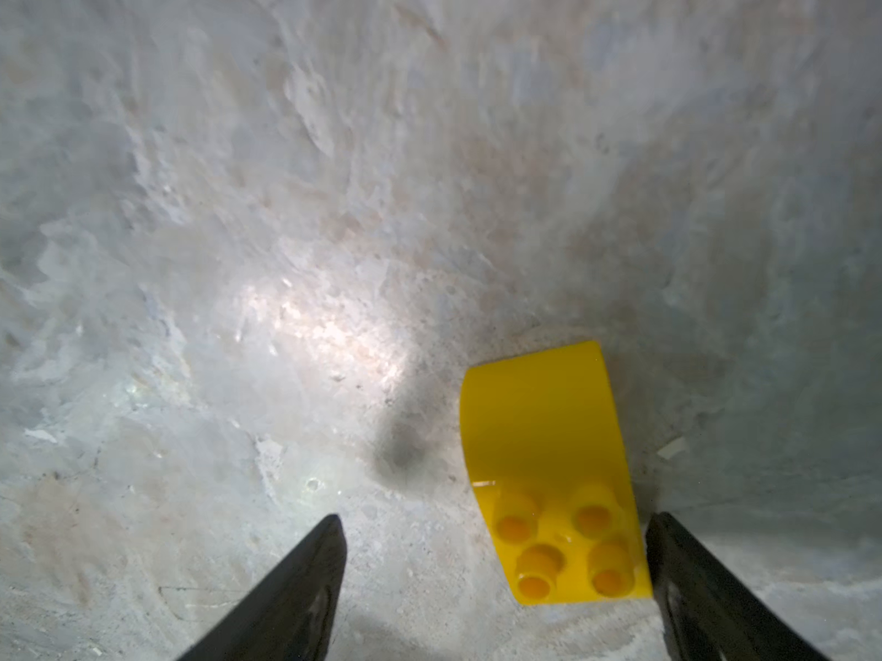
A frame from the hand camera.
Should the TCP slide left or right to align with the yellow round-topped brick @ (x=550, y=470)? Right
